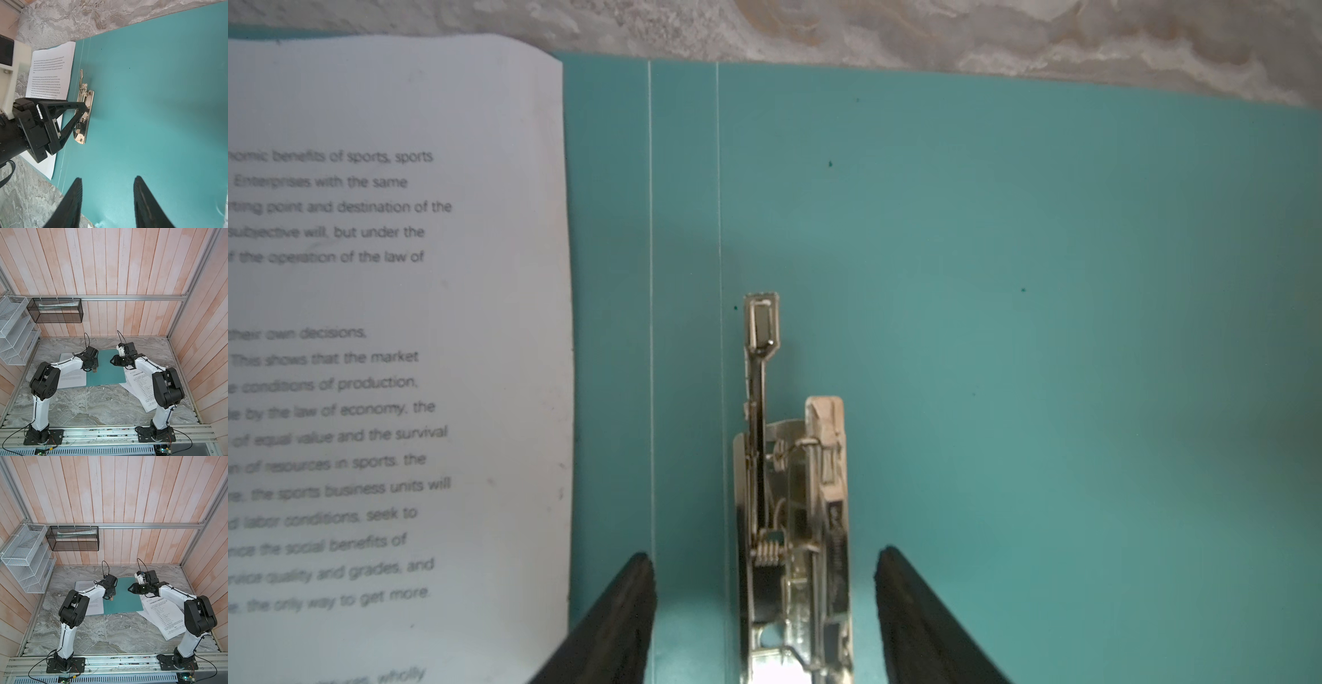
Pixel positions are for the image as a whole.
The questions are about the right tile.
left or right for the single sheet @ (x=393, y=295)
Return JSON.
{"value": "left"}
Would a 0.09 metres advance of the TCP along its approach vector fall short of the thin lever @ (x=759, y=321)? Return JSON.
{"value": false}
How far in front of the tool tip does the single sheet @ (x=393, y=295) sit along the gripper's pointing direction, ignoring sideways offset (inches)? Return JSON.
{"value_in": 1.6}
